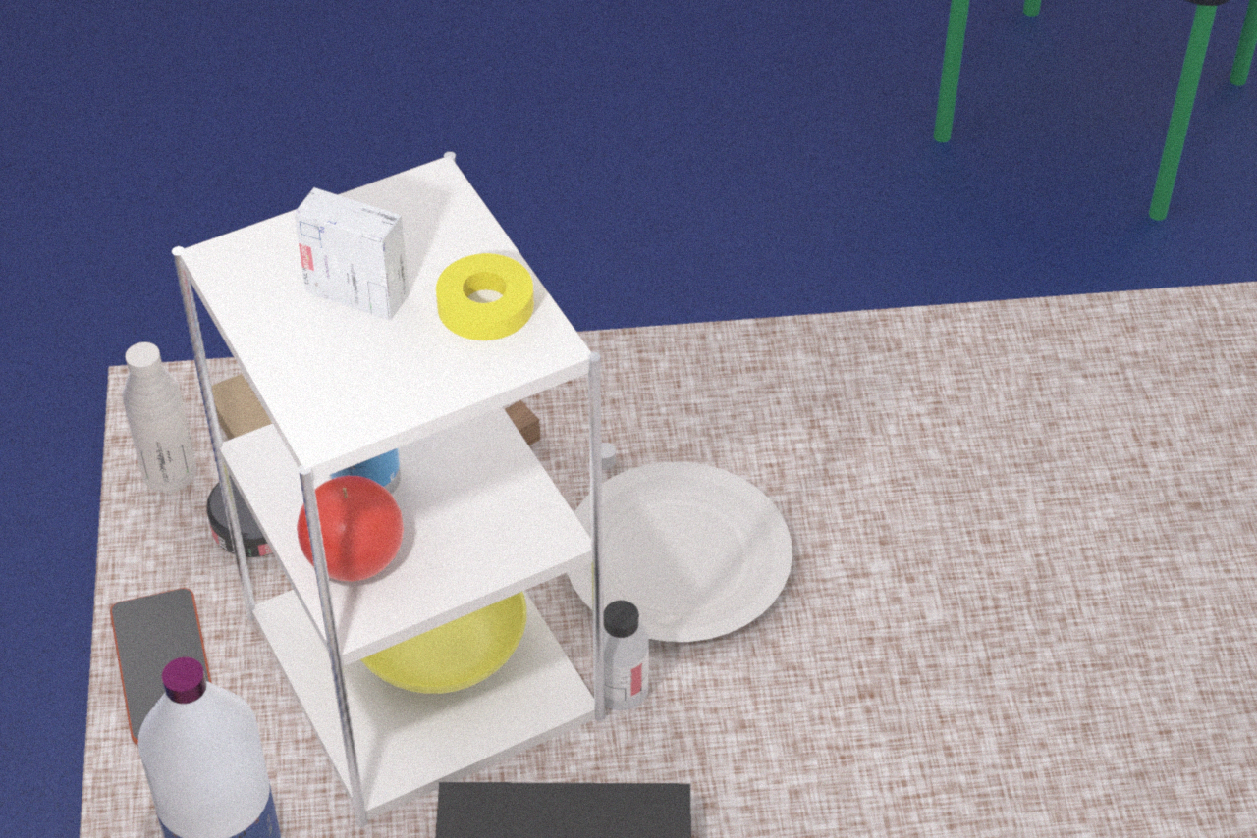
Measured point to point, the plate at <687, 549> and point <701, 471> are 9 centimeters apart.
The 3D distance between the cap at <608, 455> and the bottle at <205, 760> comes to 61 centimeters.
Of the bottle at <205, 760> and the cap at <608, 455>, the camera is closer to the bottle.
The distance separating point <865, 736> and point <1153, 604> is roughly 30 centimeters.
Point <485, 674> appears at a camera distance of 196 centimeters.
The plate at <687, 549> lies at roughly 212 centimeters from the camera.
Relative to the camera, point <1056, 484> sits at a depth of 218 centimeters.
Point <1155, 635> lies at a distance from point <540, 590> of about 55 centimeters.
